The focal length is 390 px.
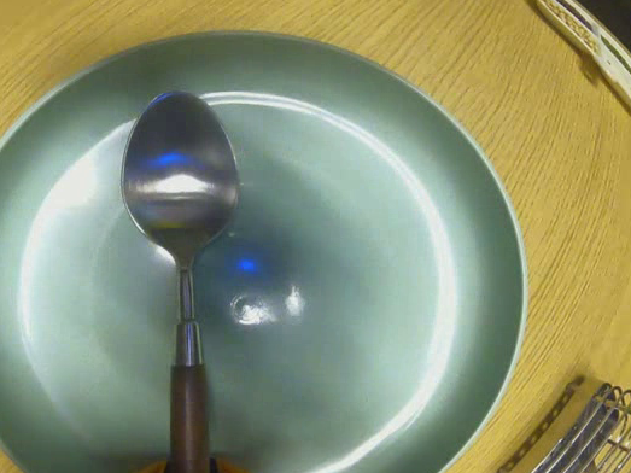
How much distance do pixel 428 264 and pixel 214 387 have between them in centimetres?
9.9

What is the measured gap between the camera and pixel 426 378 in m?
0.149

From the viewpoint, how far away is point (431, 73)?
7.08 inches

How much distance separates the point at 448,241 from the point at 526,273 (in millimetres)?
36

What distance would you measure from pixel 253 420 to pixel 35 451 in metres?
0.083

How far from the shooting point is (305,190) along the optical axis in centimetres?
14.6

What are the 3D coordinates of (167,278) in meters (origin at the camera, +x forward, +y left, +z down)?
(0.129, 0.051, 0.016)

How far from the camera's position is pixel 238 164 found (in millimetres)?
141

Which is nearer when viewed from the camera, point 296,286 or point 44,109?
point 44,109

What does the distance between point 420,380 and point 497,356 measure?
0.034m

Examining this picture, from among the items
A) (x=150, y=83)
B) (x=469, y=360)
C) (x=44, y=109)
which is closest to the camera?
(x=44, y=109)

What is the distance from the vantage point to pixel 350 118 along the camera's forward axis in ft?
0.493

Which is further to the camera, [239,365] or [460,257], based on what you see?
[460,257]

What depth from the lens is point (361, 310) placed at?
0.485ft

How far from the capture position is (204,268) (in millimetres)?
135

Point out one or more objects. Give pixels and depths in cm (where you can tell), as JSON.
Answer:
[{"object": "spoon", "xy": [180, 169], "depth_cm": 11.6}, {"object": "wide grey-green plate", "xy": [379, 368], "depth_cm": 14.7}, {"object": "wire cutlery holder", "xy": [589, 465]}]

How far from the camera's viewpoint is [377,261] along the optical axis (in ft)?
0.493

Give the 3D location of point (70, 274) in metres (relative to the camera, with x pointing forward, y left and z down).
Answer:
(0.118, 0.084, 0.013)
